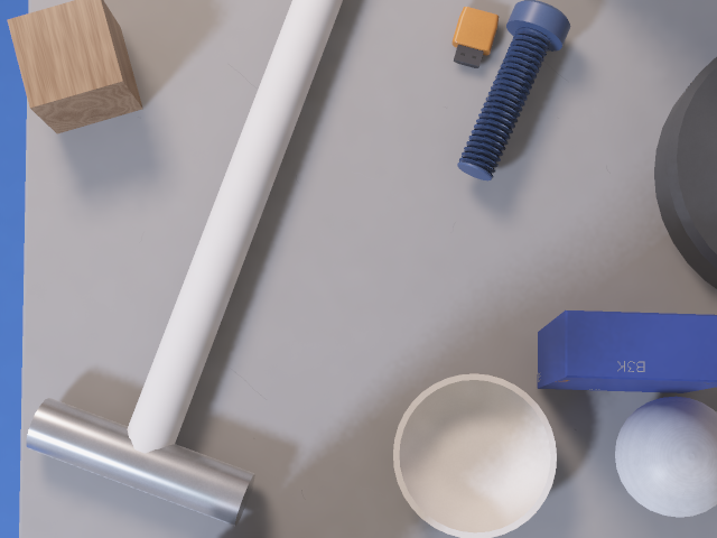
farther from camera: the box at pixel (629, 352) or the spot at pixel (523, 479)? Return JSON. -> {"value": "spot at pixel (523, 479)"}
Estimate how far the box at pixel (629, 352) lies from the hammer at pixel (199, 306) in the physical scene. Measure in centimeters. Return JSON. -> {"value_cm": 20.9}
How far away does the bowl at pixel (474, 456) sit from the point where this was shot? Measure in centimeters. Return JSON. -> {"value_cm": 57.9}
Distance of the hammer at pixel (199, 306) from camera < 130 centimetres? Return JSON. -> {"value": true}
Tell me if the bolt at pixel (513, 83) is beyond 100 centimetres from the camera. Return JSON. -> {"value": false}
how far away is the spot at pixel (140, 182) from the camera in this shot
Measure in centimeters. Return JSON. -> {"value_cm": 60.9}
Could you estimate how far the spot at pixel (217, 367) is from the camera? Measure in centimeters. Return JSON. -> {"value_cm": 59.3}
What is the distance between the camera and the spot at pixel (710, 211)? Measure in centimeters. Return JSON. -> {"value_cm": 56.3}
